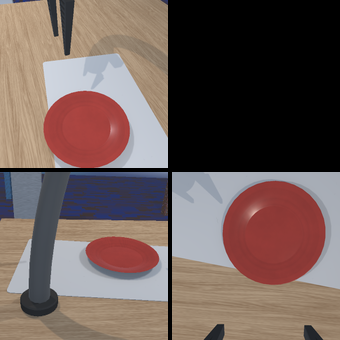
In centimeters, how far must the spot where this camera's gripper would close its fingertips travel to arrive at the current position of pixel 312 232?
29.4

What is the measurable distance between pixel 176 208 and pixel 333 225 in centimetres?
37.4

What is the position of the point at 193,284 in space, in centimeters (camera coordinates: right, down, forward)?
(-16.1, 7.5, 39.7)

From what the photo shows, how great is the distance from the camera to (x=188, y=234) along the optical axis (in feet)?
1.23

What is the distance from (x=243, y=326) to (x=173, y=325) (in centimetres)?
19.1

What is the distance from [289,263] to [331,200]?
0.17 meters

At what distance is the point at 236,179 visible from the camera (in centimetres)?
34.7

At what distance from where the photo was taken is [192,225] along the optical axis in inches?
14.62

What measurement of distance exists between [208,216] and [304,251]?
243mm

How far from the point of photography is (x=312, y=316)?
1.266ft

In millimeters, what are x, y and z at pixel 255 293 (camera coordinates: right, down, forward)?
(-2, 98, 388)

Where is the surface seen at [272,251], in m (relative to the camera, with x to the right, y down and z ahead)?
(0.040, -0.011, 0.362)

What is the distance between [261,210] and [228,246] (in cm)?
11.3

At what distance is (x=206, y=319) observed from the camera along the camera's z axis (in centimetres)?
41.0

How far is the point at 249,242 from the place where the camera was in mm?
363

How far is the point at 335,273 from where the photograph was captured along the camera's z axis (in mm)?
363

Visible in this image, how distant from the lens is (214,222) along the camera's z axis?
1.201 ft

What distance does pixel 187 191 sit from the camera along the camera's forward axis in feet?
1.18

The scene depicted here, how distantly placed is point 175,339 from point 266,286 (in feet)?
0.96
